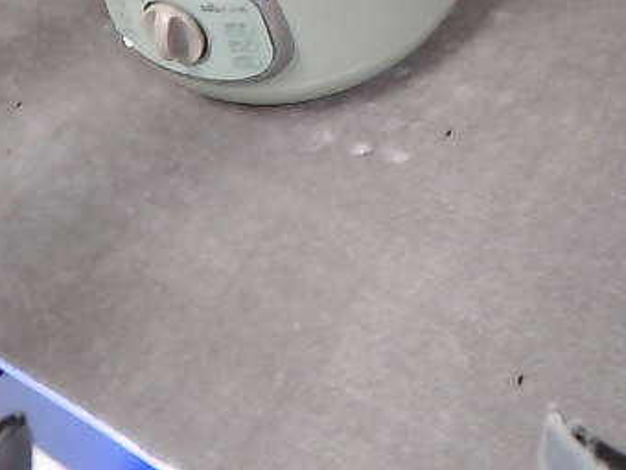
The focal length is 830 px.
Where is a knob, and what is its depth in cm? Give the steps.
Pixel: (179, 37)
Endpoints: (155, 2), (195, 62)
Apparent span = sqrt((195 - 155)**2 + (62 - 2)**2) = 72 px
Real span ~ 3.8 cm
Distance from the camera = focal length * real span / apparent span = 830 * 3.8 / 72 = 43.8 cm
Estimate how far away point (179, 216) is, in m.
0.51
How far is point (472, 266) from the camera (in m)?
0.46
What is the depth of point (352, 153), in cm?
50.8
